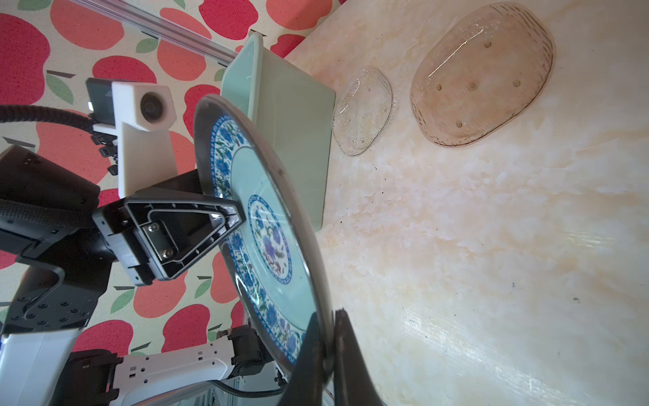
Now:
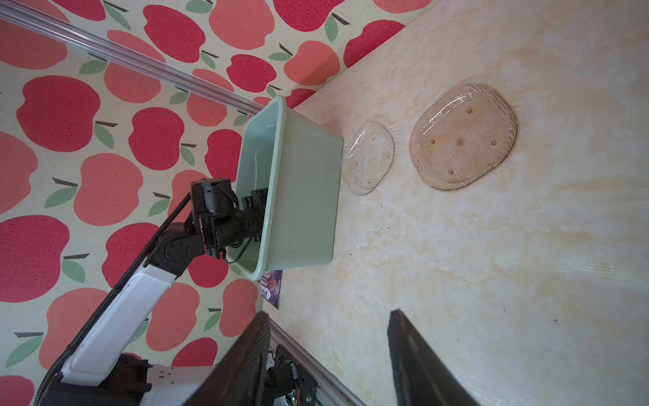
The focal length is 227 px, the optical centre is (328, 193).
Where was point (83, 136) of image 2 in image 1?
[34, 88]
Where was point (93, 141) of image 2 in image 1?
[47, 95]
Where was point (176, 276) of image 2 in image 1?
moved
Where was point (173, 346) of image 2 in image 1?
[163, 312]
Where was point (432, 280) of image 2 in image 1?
[430, 251]
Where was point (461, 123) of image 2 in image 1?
[476, 61]
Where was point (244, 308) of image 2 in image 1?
hidden
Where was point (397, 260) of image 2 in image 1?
[391, 228]
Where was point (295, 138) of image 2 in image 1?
[277, 87]
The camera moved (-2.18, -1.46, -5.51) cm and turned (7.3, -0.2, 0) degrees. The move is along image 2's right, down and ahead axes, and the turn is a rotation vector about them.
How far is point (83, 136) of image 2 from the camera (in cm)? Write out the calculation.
In image 1: (34, 88)
Lens distortion: small, but non-square pixels can throw off triangulation
Estimated depth ~ 60.4 cm
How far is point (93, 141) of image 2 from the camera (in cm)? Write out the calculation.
In image 1: (47, 95)
Lens distortion: small
Without the rotation = (47, 95) rotated by (-7.3, 0.2, 0) degrees = (61, 128)
Disparity in x = 61 - 93 = -32 px
Pixels from centre = 61 - 328 = -267 px
Depth = (focal length * move right - pixels from centre * move ahead) / disparity = (227 * (-2.18) - (-267) * (-5.51)) / (-32) = (-494.86 - 1471.17) / (-32) = -1966.03 / (-32) = 61.4 cm
